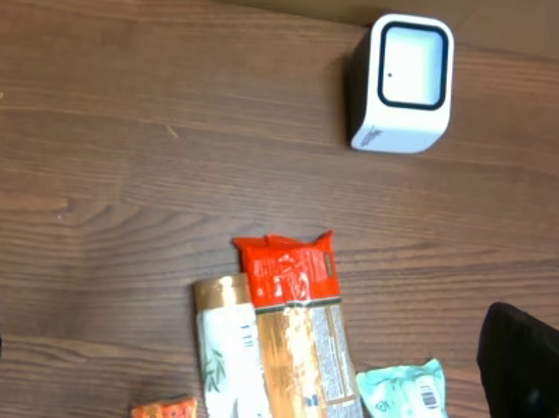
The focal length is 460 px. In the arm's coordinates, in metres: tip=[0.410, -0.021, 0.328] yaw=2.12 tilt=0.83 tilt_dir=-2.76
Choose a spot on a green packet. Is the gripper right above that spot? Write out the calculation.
Green packet: at (402, 390)
Spot straight below the gripper: (163, 334)
Offset right in the image ≈ 0.220 m
Offset up in the image ≈ -0.047 m
Image right, in the arm's axes = (cos(yaw), sin(yaw)) = (cos(2.12), sin(2.12)) = (-0.522, 0.853)
Image up, in the arm's axes = (-sin(yaw), cos(yaw)) = (-0.853, -0.522)
Move = offset right × image right + offset up × image up = 0.220 × (-0.522, 0.853) + (-0.047) × (-0.853, -0.522) = (-0.075, 0.212) m
New position = tip + move = (0.410, -0.021) + (-0.075, 0.212) = (0.335, 0.191) m
Distance to move = √((-0.075)² + 0.212²) = 0.225 m
Lined up (within 0.02 m)? 0.225 ≥ 0.02, so no
